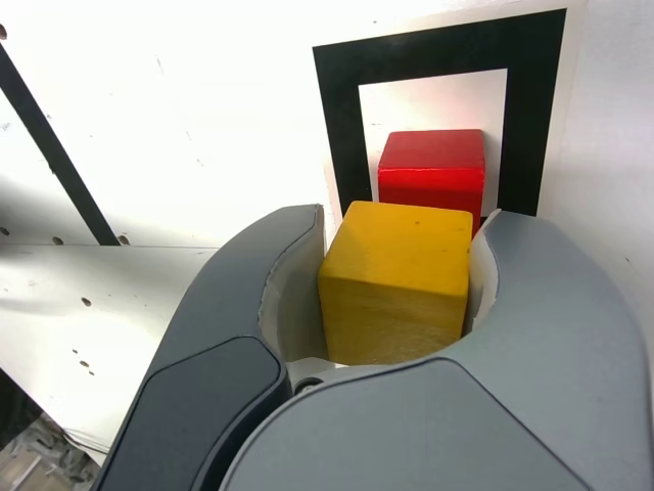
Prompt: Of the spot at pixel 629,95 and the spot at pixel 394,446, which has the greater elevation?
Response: The spot at pixel 394,446.

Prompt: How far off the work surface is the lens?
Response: 18.1 centimeters.

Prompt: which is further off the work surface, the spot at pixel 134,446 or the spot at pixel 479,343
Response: The spot at pixel 134,446.

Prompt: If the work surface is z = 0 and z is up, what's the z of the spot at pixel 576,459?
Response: 15.2 centimeters.

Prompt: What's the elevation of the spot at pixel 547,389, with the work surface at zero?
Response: 14.2 centimeters.

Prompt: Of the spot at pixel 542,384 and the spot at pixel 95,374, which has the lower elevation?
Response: The spot at pixel 95,374.

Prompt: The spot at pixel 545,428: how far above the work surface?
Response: 14.8 centimeters.

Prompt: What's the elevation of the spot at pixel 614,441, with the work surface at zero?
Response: 14.8 centimeters.

